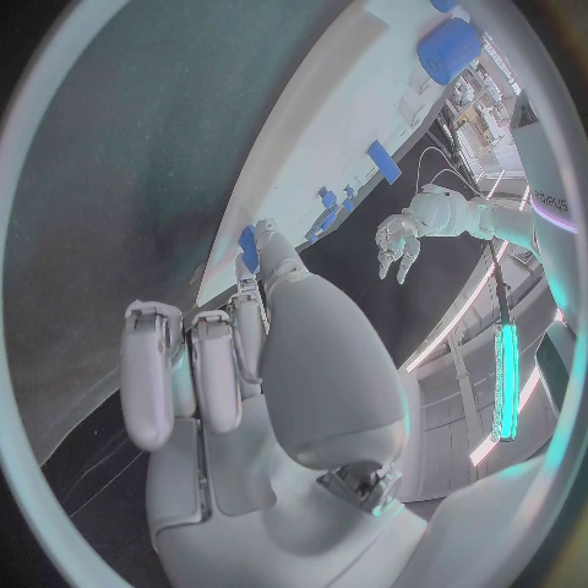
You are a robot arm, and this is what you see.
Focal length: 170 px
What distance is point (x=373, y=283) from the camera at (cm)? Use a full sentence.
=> The estimated depth of point (x=373, y=283) from the camera is 109.3 cm.
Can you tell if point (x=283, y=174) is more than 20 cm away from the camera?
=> No.
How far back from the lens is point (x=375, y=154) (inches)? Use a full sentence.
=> The camera is separated from point (x=375, y=154) by 4.9 in.
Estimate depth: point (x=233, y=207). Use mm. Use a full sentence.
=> The camera is separated from point (x=233, y=207) by 89 mm.
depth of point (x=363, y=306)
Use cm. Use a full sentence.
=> The range from the camera to point (x=363, y=306) is 112.9 cm.
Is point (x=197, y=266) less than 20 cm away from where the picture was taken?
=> Yes.
